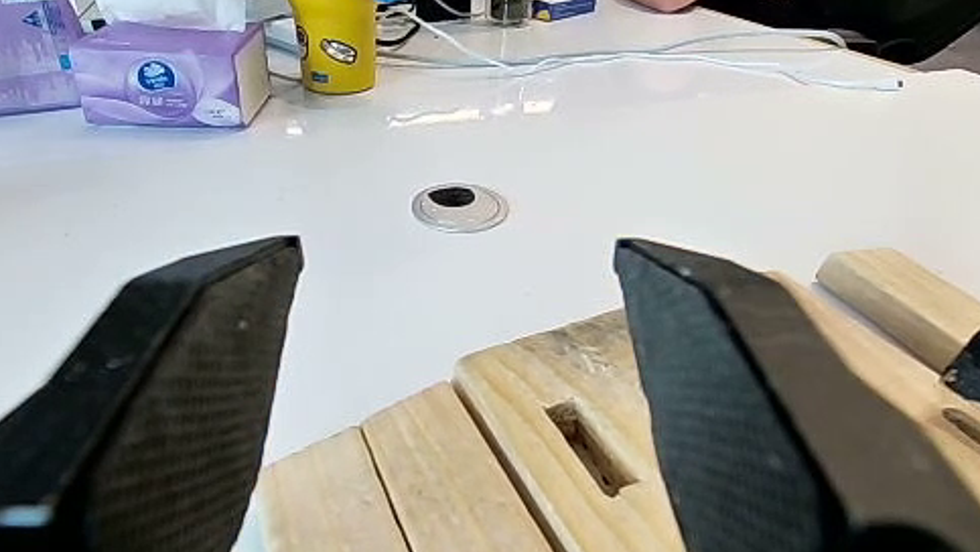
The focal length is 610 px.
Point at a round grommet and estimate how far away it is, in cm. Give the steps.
Location: (453, 208)
Edges: (412, 208), (508, 208)
Size in pixels = 508 − 412 = 96 px
Actual size ≈ 5.7 cm
Depth = focal length × actual size / size in pixels = 610 × 5.7 / 96 = 36.2 cm
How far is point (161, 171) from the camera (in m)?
0.40
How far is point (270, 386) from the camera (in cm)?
8.9
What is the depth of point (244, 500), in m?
0.08
